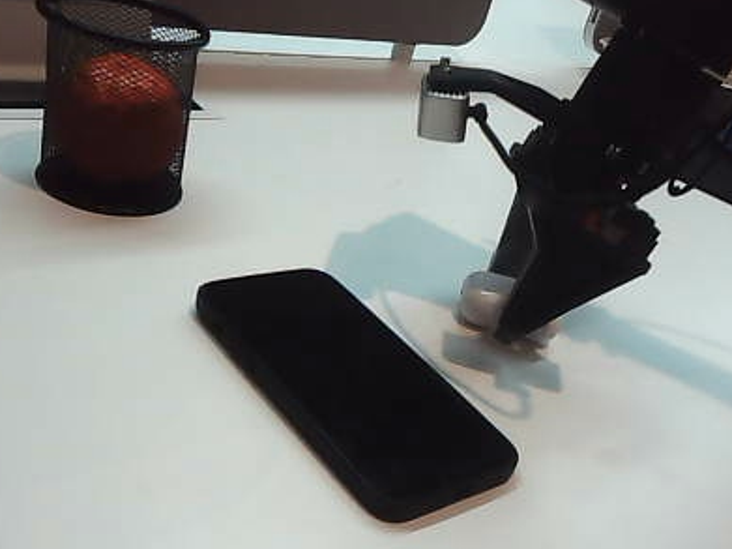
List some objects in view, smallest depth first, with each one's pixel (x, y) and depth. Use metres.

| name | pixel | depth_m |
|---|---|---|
| black smartphone | [394, 431] | 0.350 |
| red ball | [120, 118] | 0.451 |

